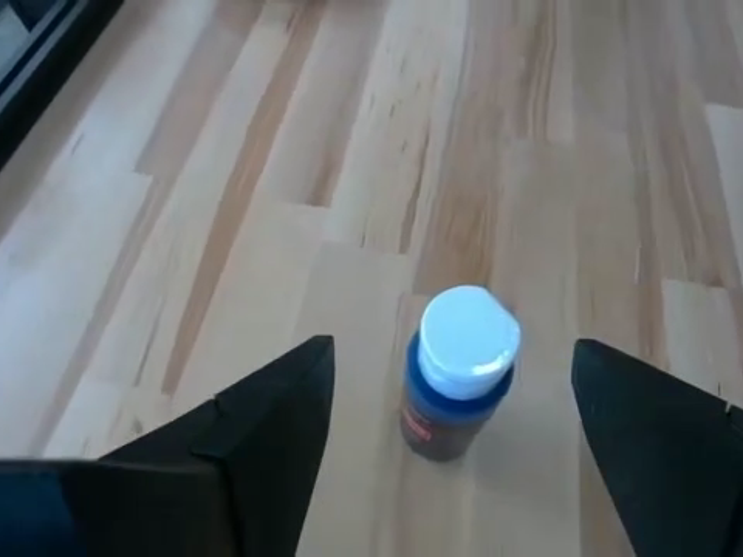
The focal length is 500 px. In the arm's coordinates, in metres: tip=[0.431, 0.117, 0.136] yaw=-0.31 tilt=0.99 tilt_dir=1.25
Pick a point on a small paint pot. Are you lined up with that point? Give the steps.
Small paint pot: pixel (454, 389)
Where the gripper would land, going straight down: (431, 499)
Error right in the image: about 0.002 m
Error up in the image: about 0.008 m
Image right, in the arm's axes = (cos(yaw), sin(yaw)) = (cos(-0.31), sin(-0.31)) = (0.952, -0.305)
Image up, in the arm's axes = (-sin(yaw), cos(yaw)) = (0.305, 0.952)
Move = error right * image right + error up * image up = 0.002 * (0.952, -0.305) + 0.008 * (0.305, 0.952) = (0.004, 0.007) m
New position = tip + move = (0.431, 0.117) + (0.004, 0.007) = (0.435, 0.124) m
Distance to move = sqrt(0.004^2 + 0.007^2) = 0.008 m
Lined up (within 0.02 m)? 0.008 < 0.02, so yes
